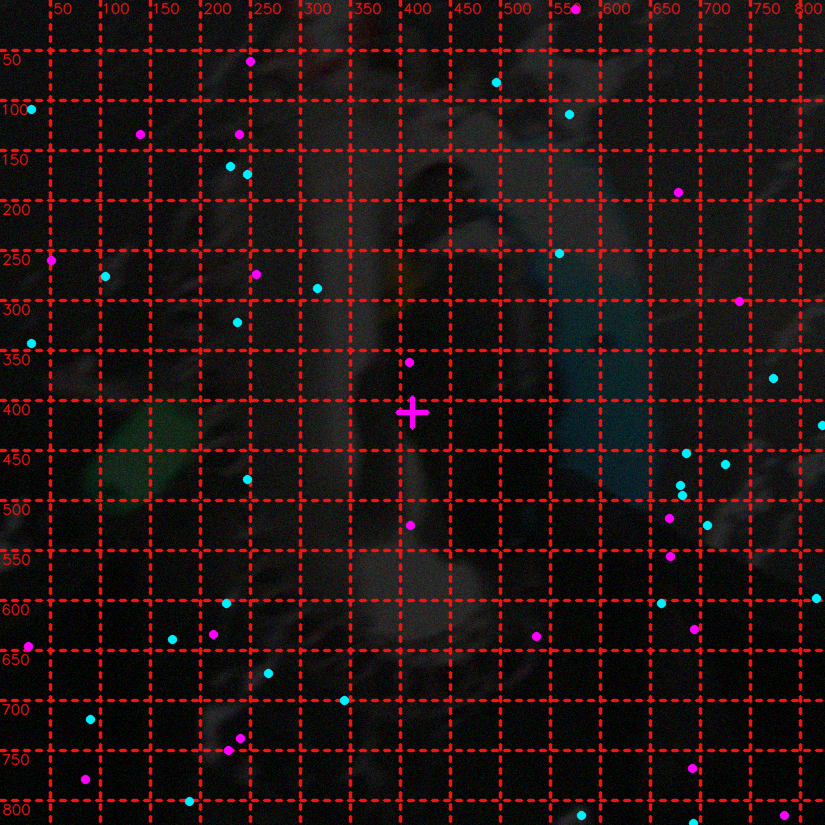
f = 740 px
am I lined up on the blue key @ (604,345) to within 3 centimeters No
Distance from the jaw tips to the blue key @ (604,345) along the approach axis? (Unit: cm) 5.5 centimeters.
